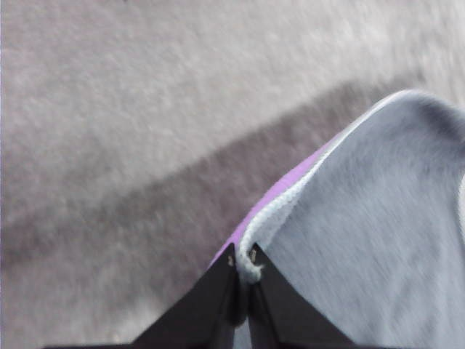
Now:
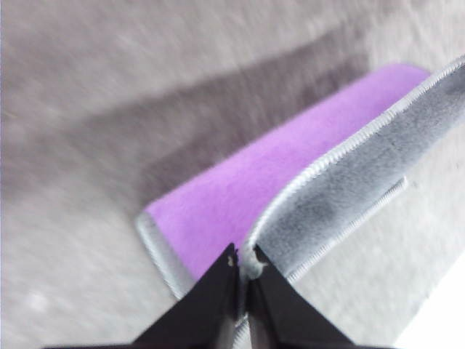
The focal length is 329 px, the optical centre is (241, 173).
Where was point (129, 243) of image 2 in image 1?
out of view
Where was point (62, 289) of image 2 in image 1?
out of view
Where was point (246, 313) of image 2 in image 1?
on the gripper
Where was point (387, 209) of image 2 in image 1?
out of view
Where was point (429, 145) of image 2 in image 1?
out of view
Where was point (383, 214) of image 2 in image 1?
out of view
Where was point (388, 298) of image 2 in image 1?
out of view
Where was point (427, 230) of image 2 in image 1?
out of view
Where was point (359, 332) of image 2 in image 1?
out of view
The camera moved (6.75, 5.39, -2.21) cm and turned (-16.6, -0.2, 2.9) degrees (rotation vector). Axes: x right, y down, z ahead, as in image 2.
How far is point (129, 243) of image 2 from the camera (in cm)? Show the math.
In image 1: out of view, so can't triangulate
Depth ≈ 19.3 cm
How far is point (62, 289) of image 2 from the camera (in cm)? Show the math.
In image 1: out of view, so can't triangulate
Depth ≈ 17.7 cm
